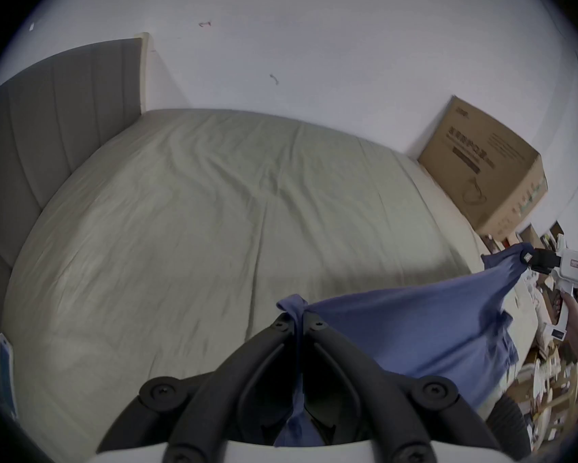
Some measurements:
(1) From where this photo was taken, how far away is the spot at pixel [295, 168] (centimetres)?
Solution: roughly 46.8 cm
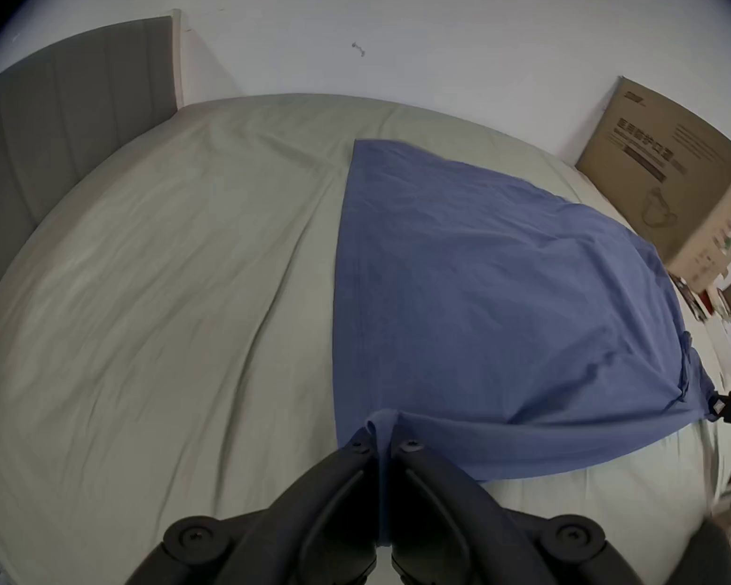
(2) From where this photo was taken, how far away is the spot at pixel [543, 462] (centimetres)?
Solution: roughly 12.7 cm
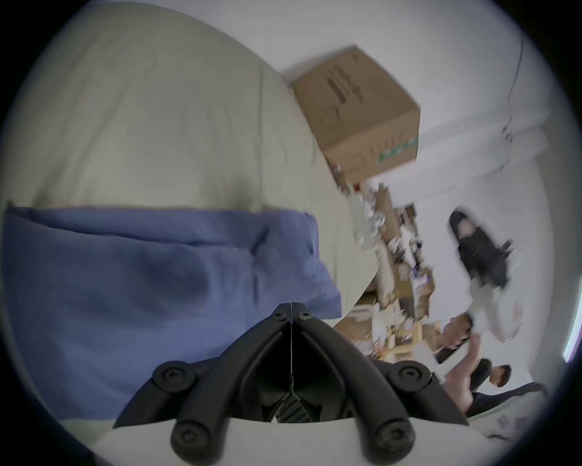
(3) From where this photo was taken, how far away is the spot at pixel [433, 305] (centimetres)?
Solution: roughly 230.3 cm
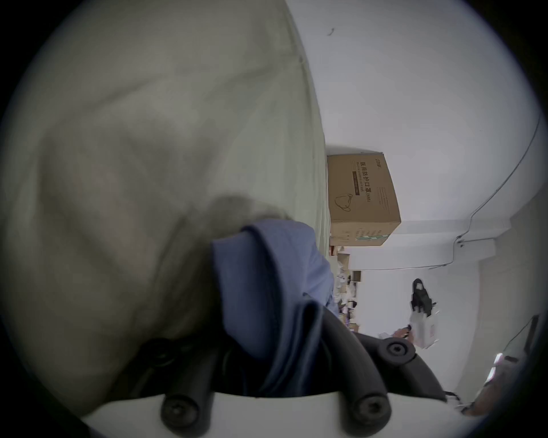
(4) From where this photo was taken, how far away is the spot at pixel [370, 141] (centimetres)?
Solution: roughly 100.3 cm
